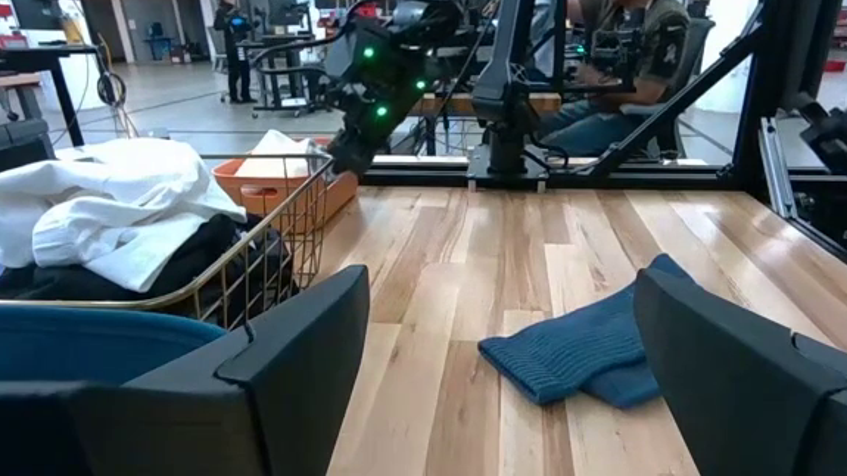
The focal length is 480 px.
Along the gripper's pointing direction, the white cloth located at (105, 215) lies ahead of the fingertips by 175 mm.
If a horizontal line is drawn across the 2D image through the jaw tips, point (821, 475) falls below it.
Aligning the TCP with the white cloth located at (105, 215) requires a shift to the left.
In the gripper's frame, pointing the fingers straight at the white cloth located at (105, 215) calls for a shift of 229 mm left and 44 mm down.
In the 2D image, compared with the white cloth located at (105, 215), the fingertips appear lower.
